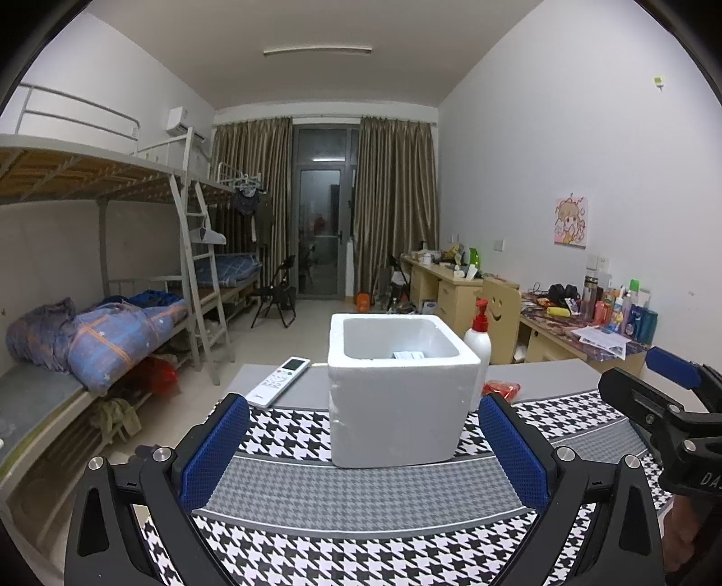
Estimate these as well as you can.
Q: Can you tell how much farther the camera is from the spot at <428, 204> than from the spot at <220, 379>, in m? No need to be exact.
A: roughly 1.8 m
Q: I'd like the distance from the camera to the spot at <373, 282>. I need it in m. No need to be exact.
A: roughly 3.9 m
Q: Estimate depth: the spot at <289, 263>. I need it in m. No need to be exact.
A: roughly 2.8 m
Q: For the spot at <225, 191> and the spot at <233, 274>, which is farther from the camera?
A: the spot at <233, 274>
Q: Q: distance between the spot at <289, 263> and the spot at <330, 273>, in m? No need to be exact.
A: roughly 1.3 m
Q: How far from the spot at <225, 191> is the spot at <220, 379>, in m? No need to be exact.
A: roughly 1.8 m
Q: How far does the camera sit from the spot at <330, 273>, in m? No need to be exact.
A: roughly 4.1 m
